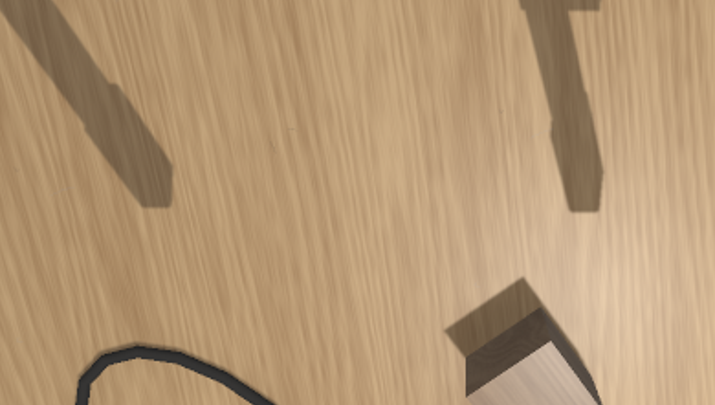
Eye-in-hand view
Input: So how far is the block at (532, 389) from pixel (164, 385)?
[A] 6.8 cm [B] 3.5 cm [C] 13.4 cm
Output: [C]
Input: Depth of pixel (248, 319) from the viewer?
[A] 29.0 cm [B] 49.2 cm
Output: [A]
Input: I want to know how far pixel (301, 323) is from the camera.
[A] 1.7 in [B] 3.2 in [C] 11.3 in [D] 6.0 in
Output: [C]
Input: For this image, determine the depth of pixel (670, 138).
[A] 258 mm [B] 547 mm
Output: [A]
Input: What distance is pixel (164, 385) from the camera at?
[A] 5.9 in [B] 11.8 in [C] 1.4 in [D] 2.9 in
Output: [B]
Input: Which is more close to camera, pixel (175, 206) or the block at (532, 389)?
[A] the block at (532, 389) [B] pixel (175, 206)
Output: [A]
